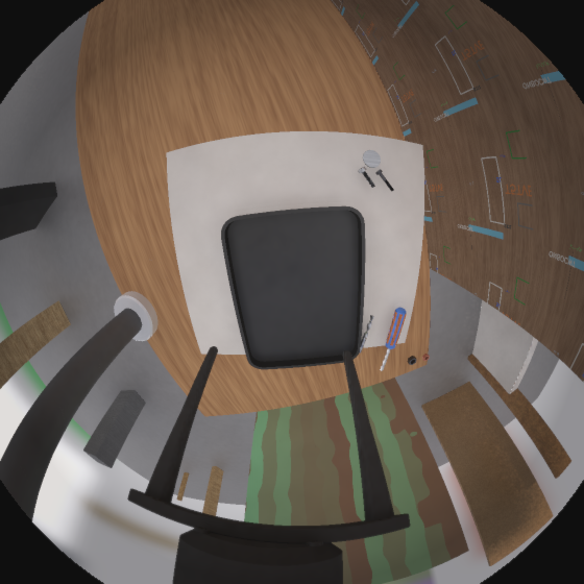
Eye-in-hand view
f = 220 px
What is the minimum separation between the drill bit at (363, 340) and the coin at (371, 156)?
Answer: 8.4 inches
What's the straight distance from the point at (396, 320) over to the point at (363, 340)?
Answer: 2.5 inches
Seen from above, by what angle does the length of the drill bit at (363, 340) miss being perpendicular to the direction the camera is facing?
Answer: 81 degrees
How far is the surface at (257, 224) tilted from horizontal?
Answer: 0 degrees
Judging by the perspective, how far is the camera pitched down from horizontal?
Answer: 68 degrees
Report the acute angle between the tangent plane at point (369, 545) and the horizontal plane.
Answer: 90 degrees
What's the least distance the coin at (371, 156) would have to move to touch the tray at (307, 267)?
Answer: 2.5 inches
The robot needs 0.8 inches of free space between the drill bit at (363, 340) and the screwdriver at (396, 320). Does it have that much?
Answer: yes
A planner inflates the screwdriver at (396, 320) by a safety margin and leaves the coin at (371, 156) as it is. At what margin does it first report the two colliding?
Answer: 8.2 inches
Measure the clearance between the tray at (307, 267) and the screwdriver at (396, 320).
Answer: 1.9 inches
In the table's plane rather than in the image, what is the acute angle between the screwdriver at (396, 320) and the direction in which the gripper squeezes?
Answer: 87 degrees
